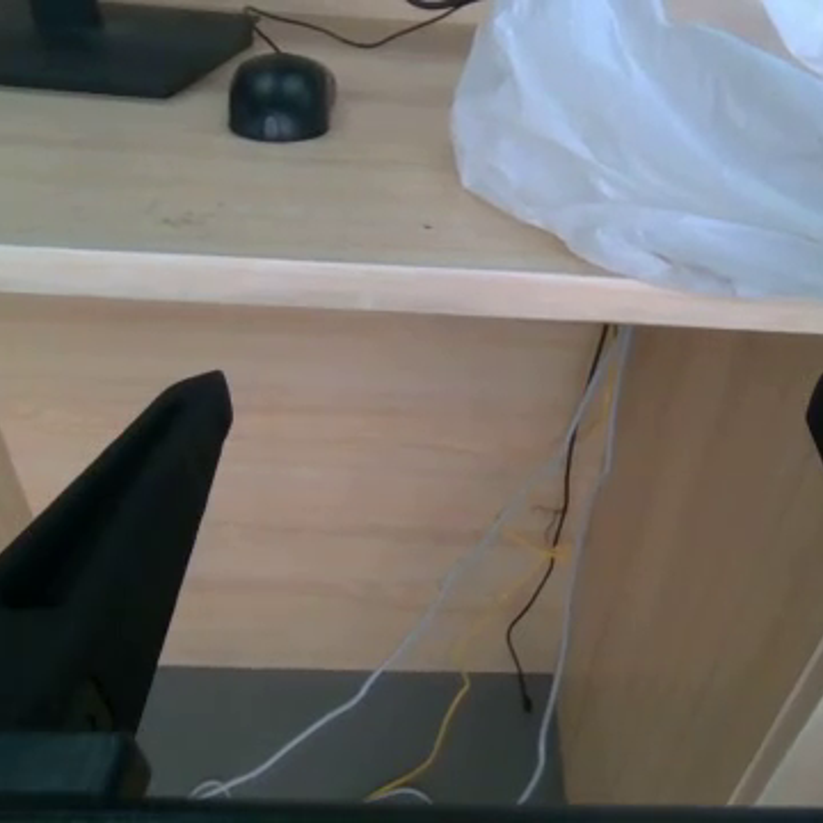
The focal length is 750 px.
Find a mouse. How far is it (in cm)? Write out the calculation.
Position in the image: (280, 104)
Opposite edges: (229, 97), (332, 97)
Size in pixels = 332 - 229 = 103 px
Real size ≈ 5.0 cm
Distance from the camera = focal length × real size / size in pixels = 750 × 5.0 / 103 = 36.4 cm
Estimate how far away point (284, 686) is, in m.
1.099
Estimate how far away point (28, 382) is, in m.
0.830
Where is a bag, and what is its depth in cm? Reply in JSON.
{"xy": [716, 149], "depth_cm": 23.5}
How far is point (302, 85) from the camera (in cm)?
37.0
